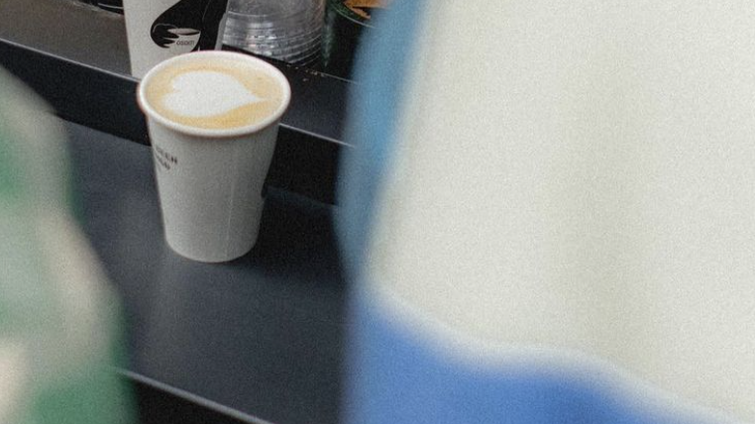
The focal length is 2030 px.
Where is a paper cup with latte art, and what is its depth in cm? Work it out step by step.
Pixel: (212, 147)
Opposite edges: (208, 262), (217, 52)
Size in the image = √((217 - 208)² + (262 - 52)²) = 210 px
True size ≈ 12.2 cm
Distance from the camera = focal length × true size / size in the image = 2030 × 12.2 / 210 = 117.9 cm
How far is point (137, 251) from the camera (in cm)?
120.5
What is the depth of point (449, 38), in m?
0.853
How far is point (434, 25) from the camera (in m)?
0.859
